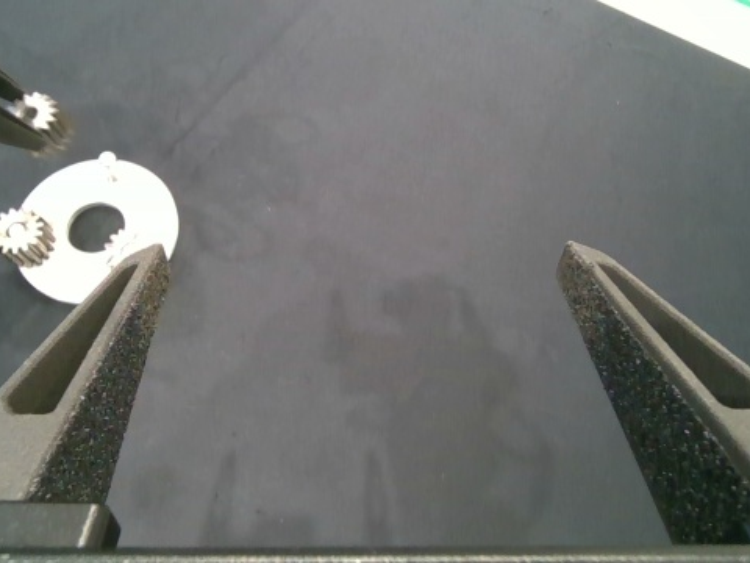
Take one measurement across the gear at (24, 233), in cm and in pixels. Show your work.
Physical size ≈ 4.1 cm
Endpoints: (8, 257), (37, 216)
Apparent size = sqrt((37 - 8)^2 + (257 - 216)^2) = 50 px
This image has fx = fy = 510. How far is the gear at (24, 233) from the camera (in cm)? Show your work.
Distance from the camera = focal length * physical size / apparent size = 510 * 4.1 / 50 = 41.8 cm
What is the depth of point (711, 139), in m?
0.517
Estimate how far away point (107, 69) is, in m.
0.509
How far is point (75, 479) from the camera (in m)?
0.075
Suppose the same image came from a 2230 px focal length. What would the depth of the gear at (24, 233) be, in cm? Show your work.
Distance from the camera = focal length * physical size / apparent size = 2230 * 4.1 / 50 = 182.9 cm
